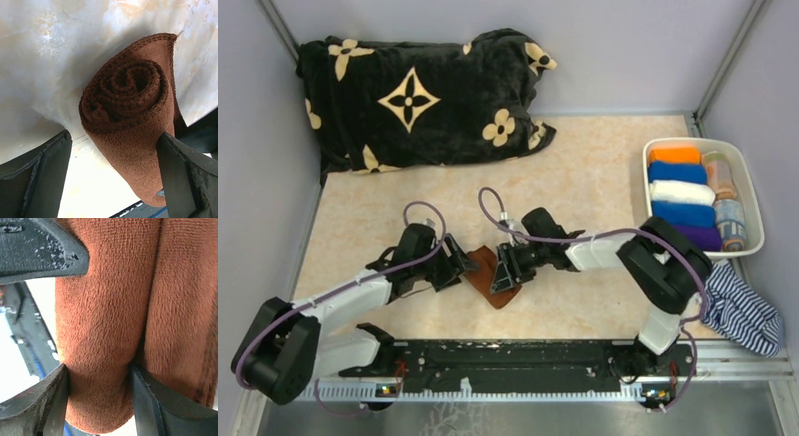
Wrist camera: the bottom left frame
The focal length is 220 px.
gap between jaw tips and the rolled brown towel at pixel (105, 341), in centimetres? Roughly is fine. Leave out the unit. 4
